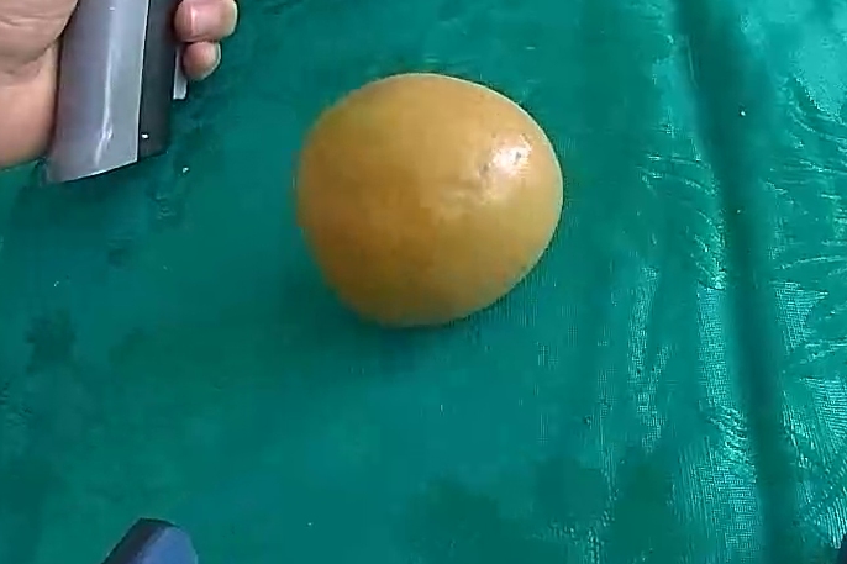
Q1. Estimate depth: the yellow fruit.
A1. Around 13.0 centimeters.

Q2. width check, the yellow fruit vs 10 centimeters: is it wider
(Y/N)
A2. N

